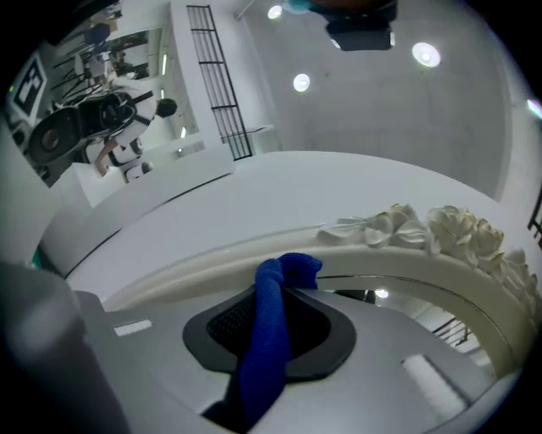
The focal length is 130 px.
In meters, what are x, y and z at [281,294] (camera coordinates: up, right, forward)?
(-0.059, 0.009, 0.091)

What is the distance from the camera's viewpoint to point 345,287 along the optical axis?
12.5 centimetres

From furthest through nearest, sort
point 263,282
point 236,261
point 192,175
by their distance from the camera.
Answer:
point 192,175 → point 236,261 → point 263,282

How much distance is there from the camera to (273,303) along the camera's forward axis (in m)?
0.084

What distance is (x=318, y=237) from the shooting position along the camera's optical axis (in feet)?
0.377

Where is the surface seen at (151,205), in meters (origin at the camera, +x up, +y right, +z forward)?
(0.096, -0.846, 0.712)

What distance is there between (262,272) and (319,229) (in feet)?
0.223

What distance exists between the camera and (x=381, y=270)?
0.091 meters

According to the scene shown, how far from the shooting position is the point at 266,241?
127mm

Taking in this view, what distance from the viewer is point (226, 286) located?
117 millimetres

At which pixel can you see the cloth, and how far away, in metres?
(291, 266), 0.104 metres

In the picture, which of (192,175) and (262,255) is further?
(192,175)

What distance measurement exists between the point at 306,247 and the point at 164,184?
104.5 centimetres

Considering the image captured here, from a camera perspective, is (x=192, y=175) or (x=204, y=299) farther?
(x=192, y=175)

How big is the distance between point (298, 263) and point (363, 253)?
59mm

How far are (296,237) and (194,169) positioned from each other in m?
1.022

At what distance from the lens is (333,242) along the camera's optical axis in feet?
0.352

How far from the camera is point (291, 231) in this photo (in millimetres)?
131
